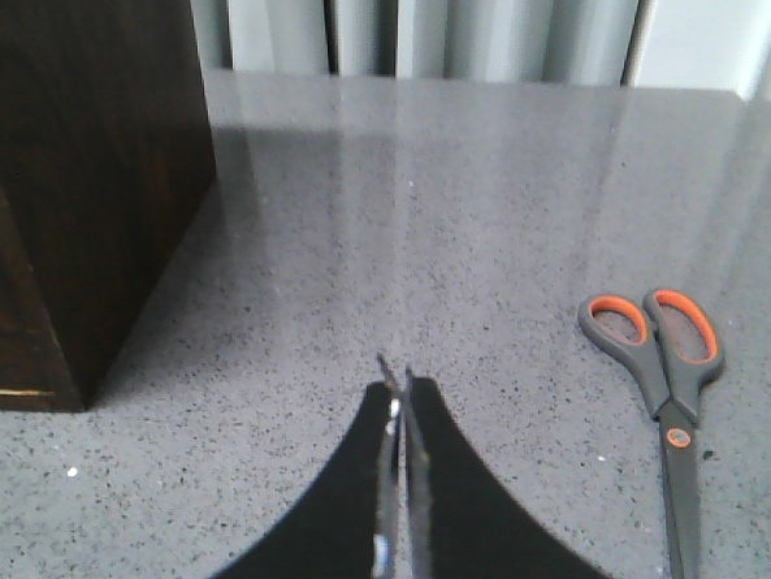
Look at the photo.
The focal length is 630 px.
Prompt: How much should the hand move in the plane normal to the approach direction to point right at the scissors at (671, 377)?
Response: Right 5.8 inches and down 4.5 inches

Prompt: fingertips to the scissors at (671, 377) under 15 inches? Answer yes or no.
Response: Yes

